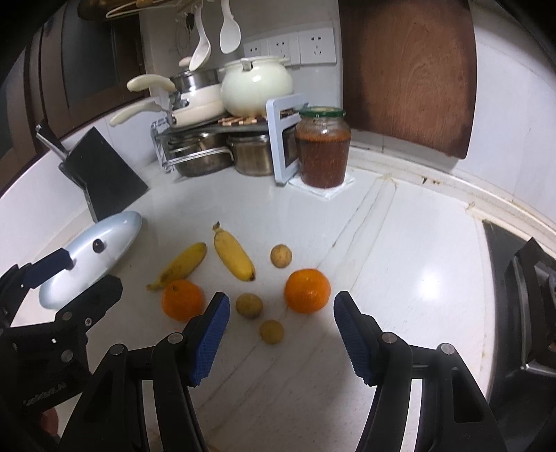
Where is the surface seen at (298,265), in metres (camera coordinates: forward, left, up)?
(0.262, -0.022, -0.032)

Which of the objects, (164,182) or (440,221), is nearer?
(440,221)

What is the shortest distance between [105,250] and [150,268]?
0.152 metres

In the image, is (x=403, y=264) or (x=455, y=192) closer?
(x=403, y=264)

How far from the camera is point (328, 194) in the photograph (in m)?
0.372

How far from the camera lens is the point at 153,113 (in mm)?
478

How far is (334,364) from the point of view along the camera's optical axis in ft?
0.547

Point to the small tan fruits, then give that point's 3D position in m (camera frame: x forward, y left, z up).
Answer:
[272, 331], at (0.182, 0.008, -0.084)

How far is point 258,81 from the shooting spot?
32.2 cm

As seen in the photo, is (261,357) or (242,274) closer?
(261,357)

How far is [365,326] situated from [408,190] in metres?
0.390

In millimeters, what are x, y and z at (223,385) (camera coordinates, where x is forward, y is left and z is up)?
(158, 52, -134)

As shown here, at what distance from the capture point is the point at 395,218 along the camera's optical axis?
311mm

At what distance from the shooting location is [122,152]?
457 mm

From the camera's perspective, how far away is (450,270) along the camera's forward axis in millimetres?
222

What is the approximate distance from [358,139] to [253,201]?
0.917 feet

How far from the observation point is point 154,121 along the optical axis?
0.447 metres

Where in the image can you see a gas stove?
[521, 296]

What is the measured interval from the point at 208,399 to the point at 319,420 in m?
0.099
